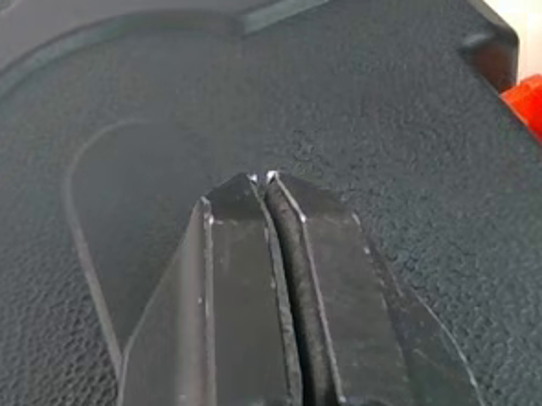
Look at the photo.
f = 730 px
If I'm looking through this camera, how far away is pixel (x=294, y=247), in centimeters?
7.3cm.

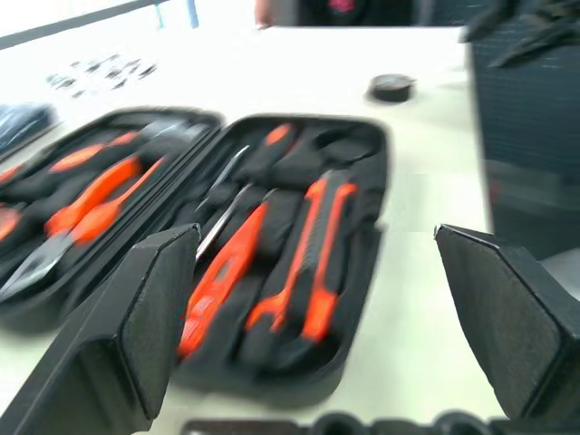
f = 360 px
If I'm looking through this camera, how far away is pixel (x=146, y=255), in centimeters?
7.5cm.

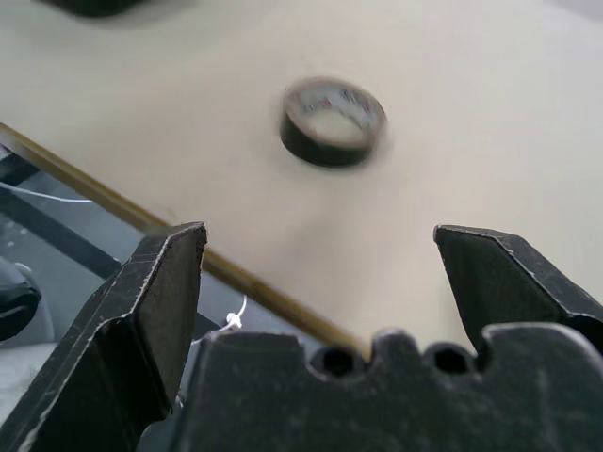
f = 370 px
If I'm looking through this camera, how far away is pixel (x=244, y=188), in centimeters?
17.2cm.

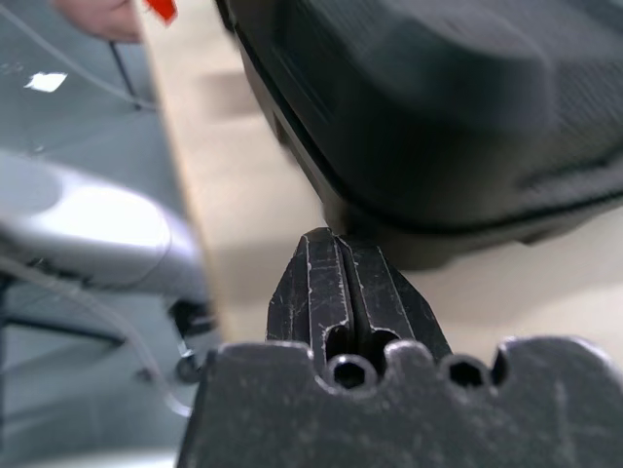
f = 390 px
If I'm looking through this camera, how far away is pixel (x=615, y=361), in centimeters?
11.1cm.

